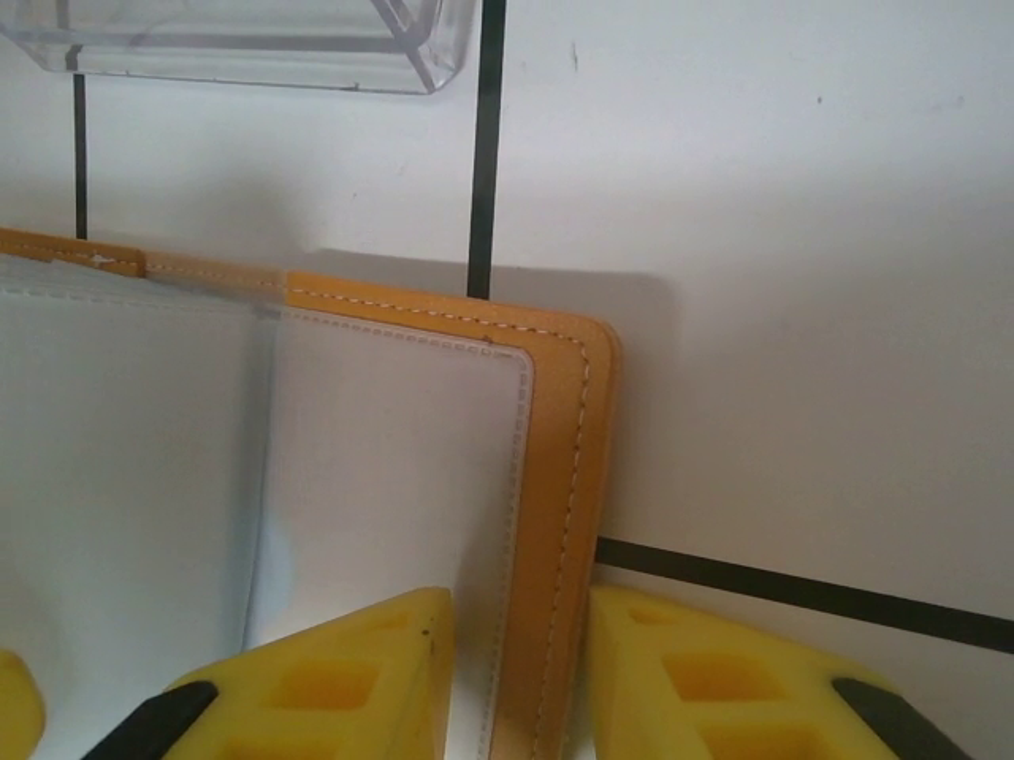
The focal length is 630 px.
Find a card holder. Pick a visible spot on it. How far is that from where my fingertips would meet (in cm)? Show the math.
Where the fingertips would meet: pixel (520, 617), depth ≈ 9.3 cm
Card holder: pixel (438, 426), depth ≈ 9.3 cm
Ahead = object depth - fingertip depth = 9.3 - 9.3 = 0.0 cm
Right of the fingertips ≈ -1.2 cm
Down from the fingertips ≈ -2.8 cm
Distance = √(ahead² + right² + down²) = √(0.0² + (-1.2)² + (-2.8)²) = 3.0 cm
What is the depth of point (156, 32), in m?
0.119
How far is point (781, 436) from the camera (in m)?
0.079
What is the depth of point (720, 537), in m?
0.083
